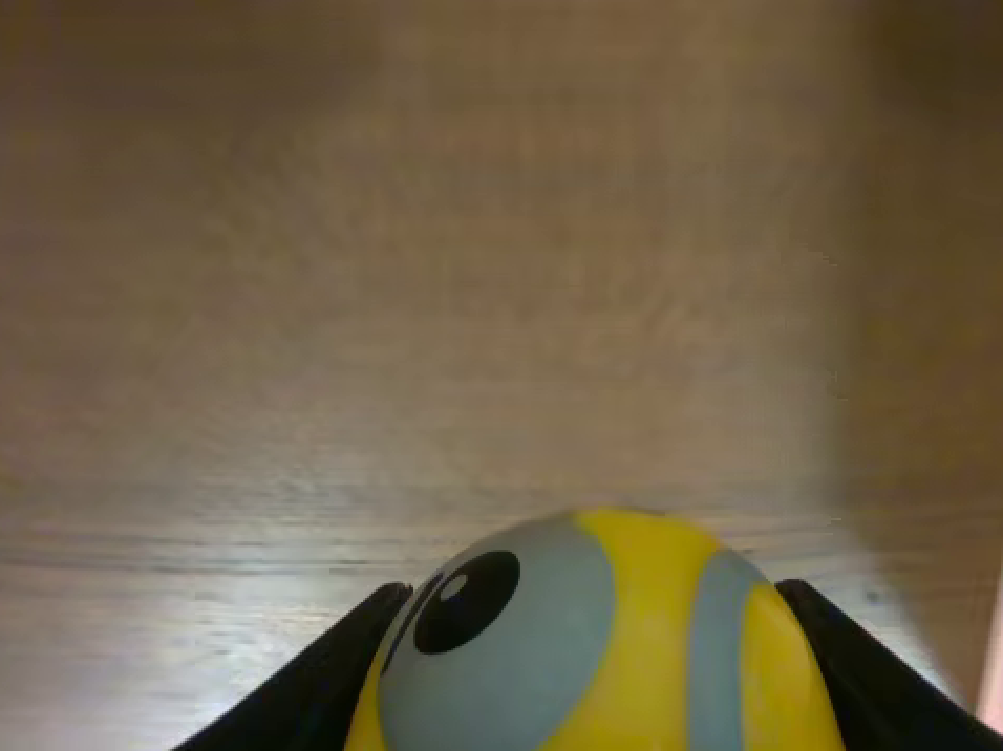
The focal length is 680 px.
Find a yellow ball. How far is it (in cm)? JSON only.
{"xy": [594, 636], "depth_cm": 7.2}
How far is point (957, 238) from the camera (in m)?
0.19
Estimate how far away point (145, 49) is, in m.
0.19
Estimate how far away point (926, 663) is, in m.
0.23
